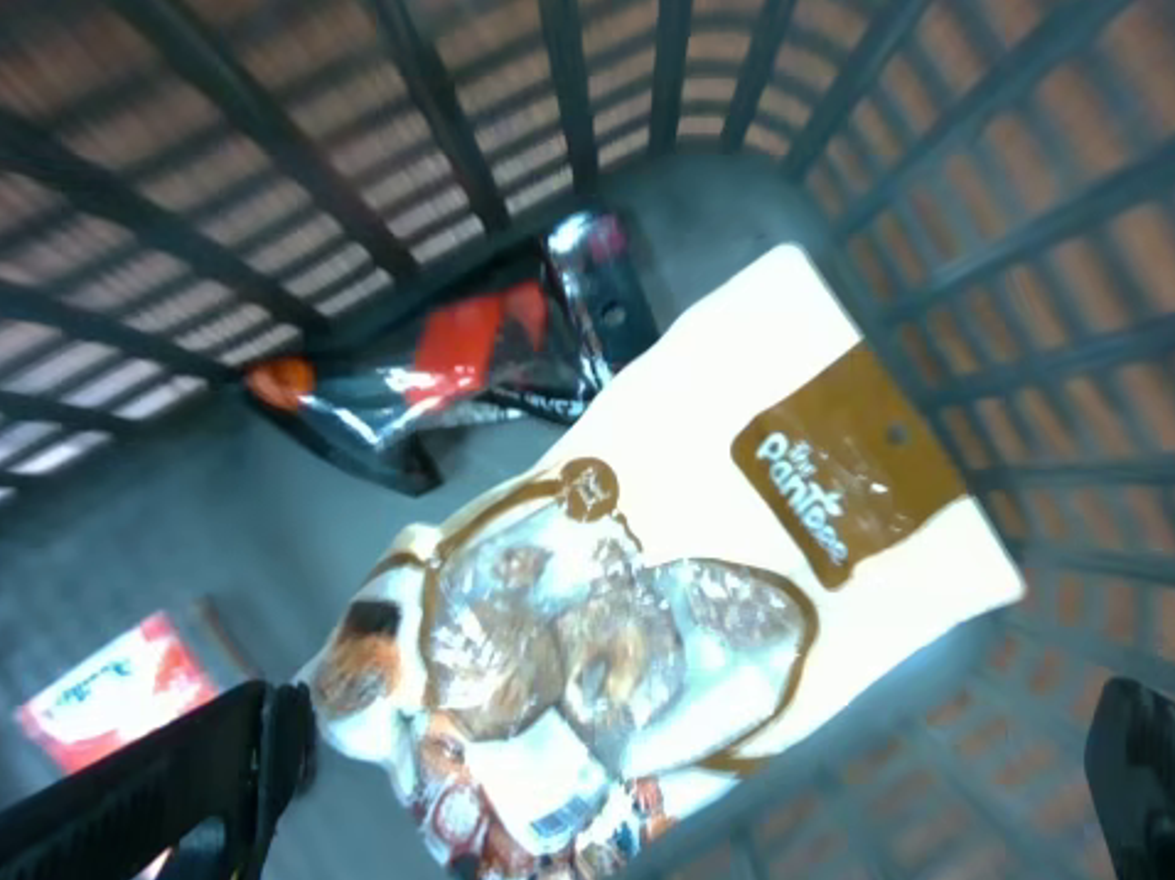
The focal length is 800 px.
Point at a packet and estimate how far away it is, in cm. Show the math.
Position in the image: (655, 608)
Edge pixels: (398, 781), (913, 411)
Size in the image = √((913 - 398)² + (781 - 411)²) = 634 px
Real size ≈ 21.6 cm
Distance = focal length · real size / size in the image = 800 · 21.6 / 634 = 27.3 cm
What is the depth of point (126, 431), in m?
0.269
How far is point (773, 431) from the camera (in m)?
0.279
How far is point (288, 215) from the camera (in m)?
0.210
